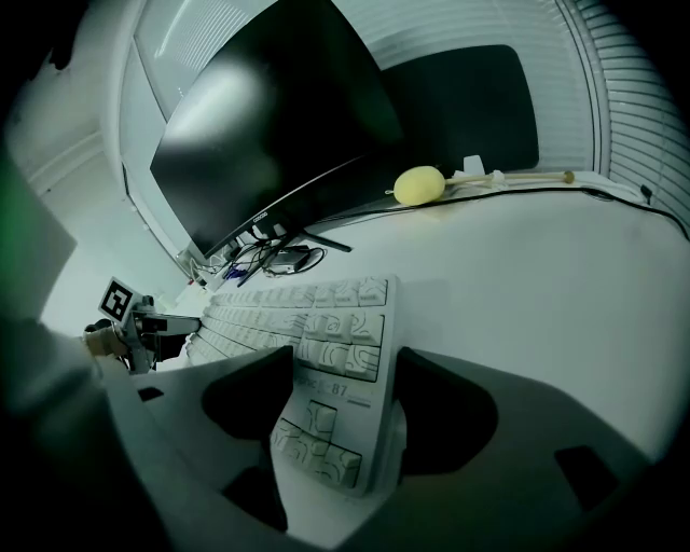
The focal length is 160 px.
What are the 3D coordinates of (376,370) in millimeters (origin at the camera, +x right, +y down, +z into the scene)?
(15, 48, 71)

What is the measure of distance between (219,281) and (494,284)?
0.712 metres

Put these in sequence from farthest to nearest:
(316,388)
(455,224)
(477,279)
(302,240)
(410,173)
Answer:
1. (302,240)
2. (410,173)
3. (455,224)
4. (477,279)
5. (316,388)

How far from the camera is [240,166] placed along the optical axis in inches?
9.71

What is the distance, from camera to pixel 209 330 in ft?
0.504

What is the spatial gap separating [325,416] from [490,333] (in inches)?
4.97

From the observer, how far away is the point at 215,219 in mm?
332

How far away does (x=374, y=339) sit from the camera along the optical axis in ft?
0.263

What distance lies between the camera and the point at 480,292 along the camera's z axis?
120 mm

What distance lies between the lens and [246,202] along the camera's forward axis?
11.52 inches

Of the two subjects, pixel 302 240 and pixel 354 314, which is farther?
pixel 302 240

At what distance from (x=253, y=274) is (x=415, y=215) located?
1.304 ft

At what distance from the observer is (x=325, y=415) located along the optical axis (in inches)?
2.74

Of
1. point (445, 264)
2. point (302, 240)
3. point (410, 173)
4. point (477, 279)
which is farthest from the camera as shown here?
point (302, 240)

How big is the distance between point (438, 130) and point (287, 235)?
41.5cm

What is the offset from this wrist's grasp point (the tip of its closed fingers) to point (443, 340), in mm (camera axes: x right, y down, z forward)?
(83, 1, 4)

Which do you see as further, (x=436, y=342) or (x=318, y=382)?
(x=436, y=342)

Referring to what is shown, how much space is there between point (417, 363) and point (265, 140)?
0.345 meters

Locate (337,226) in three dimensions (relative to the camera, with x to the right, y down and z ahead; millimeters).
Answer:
(-18, -97, 352)

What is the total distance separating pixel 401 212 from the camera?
27.8cm

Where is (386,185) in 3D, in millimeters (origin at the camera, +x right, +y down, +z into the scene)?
(89, -187, 330)

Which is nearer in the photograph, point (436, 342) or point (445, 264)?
point (436, 342)

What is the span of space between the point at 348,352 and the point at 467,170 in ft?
1.207

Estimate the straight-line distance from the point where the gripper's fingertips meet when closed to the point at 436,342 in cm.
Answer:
7.8

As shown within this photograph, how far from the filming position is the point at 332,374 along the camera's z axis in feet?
0.259

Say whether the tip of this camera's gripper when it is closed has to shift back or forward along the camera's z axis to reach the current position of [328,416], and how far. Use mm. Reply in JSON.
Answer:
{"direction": "back", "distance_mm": 38}

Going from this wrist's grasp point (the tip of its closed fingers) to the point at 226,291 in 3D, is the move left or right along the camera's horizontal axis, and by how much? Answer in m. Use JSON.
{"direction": "left", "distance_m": 0.346}
